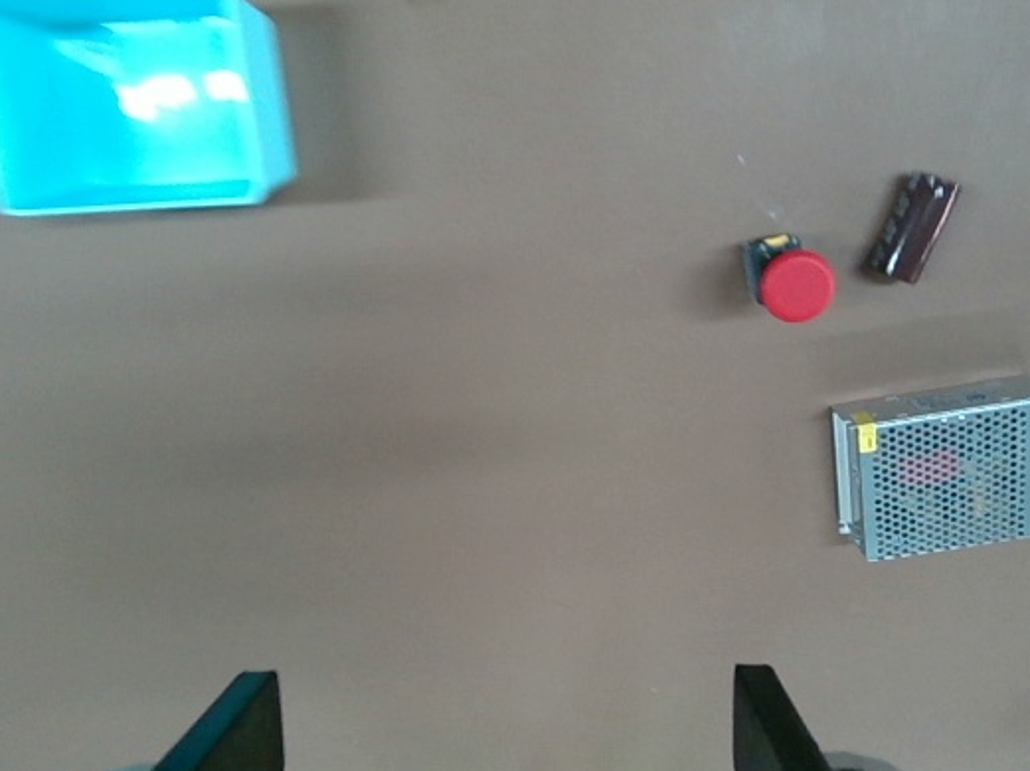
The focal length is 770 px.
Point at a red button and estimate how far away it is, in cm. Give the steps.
Pixel: (797, 283)
Endpoints: (760, 285), (835, 285)
Size in the image = 835 - 760 = 75 px
True size: about 3.9 cm
Distance = focal length * true size / size in the image = 770 * 3.9 / 75 = 40.0 cm
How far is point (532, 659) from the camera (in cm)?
57.1
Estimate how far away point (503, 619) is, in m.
0.561
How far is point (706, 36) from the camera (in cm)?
43.1
